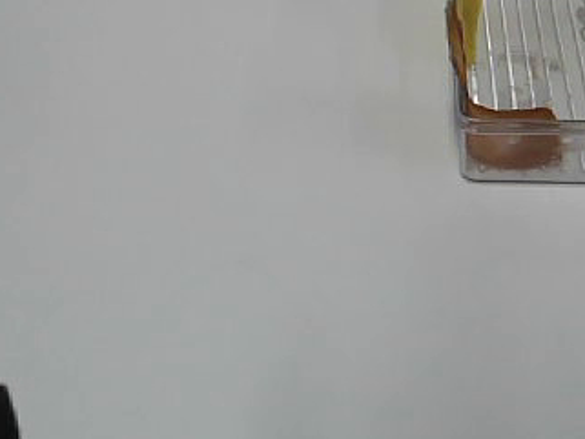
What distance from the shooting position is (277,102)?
518mm

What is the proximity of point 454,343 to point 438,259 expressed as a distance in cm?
4.9

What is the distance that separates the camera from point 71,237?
0.461m

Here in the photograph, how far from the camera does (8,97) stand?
53.0 centimetres

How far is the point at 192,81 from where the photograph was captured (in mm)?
533

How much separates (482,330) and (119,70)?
0.878 ft

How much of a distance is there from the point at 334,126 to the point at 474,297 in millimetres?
136

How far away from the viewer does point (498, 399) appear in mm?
391

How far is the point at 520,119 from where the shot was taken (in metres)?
0.441

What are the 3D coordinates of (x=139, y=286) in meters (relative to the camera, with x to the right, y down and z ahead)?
(-0.072, 0.032, 0.440)

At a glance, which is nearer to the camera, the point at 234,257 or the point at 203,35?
the point at 234,257

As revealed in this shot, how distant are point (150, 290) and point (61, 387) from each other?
60mm

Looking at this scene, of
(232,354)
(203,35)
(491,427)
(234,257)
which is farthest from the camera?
(203,35)

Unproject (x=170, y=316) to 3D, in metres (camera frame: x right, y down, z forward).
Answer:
(-0.056, 0.045, 0.428)

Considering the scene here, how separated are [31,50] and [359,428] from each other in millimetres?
314

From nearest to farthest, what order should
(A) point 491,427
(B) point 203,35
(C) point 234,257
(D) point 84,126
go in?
(A) point 491,427
(C) point 234,257
(D) point 84,126
(B) point 203,35

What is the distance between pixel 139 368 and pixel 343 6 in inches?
10.97

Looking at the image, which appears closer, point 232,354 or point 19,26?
point 232,354

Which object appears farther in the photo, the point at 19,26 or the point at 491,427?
the point at 19,26

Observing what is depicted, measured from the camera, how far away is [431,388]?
1.299ft

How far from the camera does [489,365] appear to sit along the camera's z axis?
0.402 meters

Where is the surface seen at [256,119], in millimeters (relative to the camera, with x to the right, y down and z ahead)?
(-20, -57, 510)

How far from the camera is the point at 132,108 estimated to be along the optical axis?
0.520 metres
